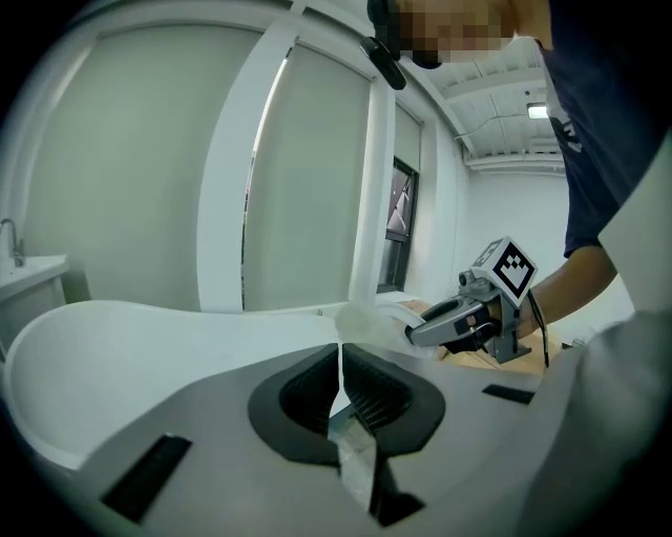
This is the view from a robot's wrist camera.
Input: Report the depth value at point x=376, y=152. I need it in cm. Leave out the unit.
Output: 102.2
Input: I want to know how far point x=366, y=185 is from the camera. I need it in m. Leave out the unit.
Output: 1.109
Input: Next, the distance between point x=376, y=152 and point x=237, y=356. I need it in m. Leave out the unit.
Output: 1.526
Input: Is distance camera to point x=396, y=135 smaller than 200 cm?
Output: yes
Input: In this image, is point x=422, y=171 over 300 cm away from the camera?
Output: no
